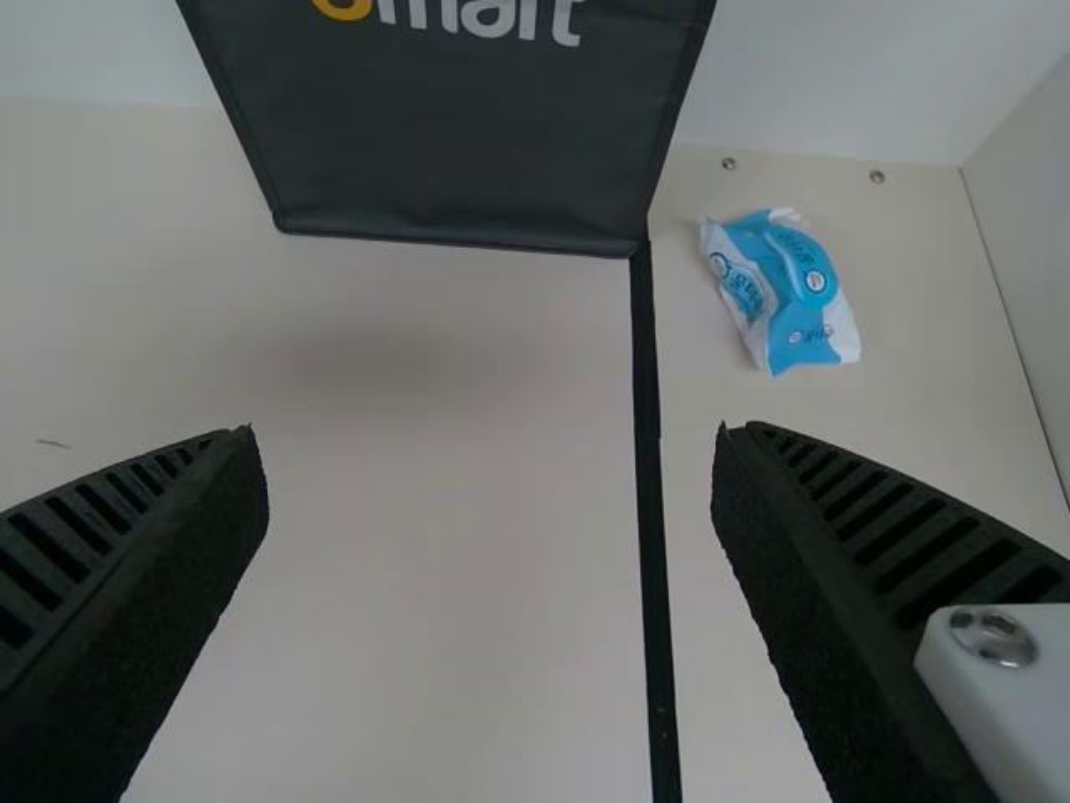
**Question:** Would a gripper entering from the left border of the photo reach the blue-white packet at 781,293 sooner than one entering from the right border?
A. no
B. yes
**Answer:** A.

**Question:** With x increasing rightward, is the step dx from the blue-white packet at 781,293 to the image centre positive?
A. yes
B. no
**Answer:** B.

